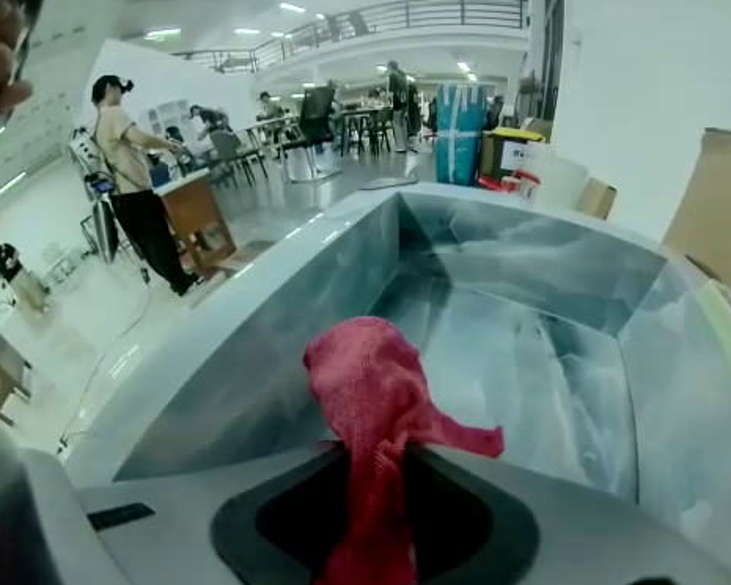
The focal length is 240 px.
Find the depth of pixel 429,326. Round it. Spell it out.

twenty-seven centimetres

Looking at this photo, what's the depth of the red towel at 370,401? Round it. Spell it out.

ten centimetres

